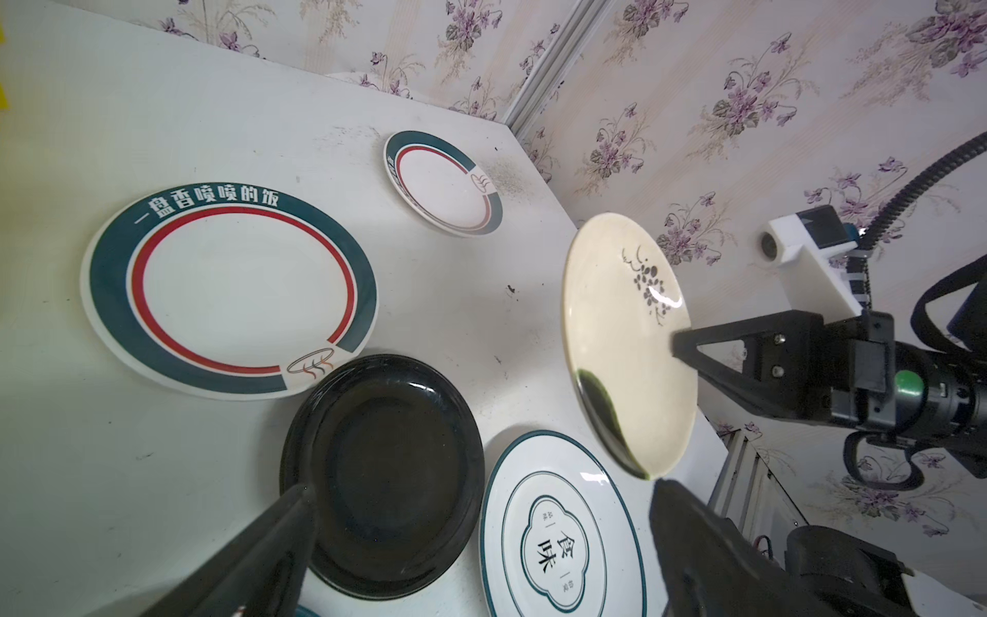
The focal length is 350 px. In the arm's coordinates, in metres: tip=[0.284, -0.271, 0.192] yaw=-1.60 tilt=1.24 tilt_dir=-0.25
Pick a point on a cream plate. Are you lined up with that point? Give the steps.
Cream plate: pixel (625, 311)
Spot straight below the gripper: (336, 569)
Offset right in the picture ≈ 0.125 m
Offset up in the picture ≈ 0.127 m
Picture right, in the arm's axes = (cos(yaw), sin(yaw)) = (cos(-1.60), sin(-1.60)) = (-0.029, -1.000)
Picture up, in the arm's axes = (-sin(yaw), cos(yaw)) = (1.000, -0.029)
Move = offset right × picture right + offset up × picture up = 0.125 × (-0.029, -1.000) + 0.127 × (1.000, -0.029) = (0.123, -0.129) m
Goal = tip + move = (0.284, -0.271) + (0.123, -0.129) = (0.407, -0.400) m
Distance to move = √(0.123² + (-0.129)²) = 0.178 m
Lined up (within 0.02 m)? 0.178 ≥ 0.02, so no
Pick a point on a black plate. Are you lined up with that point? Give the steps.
Black plate: pixel (382, 444)
Spot straight below the gripper: (336, 569)
Offset right in the picture ≈ 0.018 m
Offset up in the picture ≈ 0.074 m
Picture right, in the arm's axes = (cos(yaw), sin(yaw)) = (cos(-1.60), sin(-1.60)) = (-0.029, -1.000)
Picture up, in the arm's axes = (-sin(yaw), cos(yaw)) = (1.000, -0.029)
Move = offset right × picture right + offset up × picture up = 0.018 × (-0.029, -1.000) + 0.074 × (1.000, -0.029) = (0.073, -0.020) m
Goal = tip + move = (0.284, -0.271) + (0.073, -0.020) = (0.357, -0.291) m
Distance to move = √(0.073² + (-0.020)²) = 0.076 m
Lined up (within 0.02 m)? 0.076 ≥ 0.02, so no
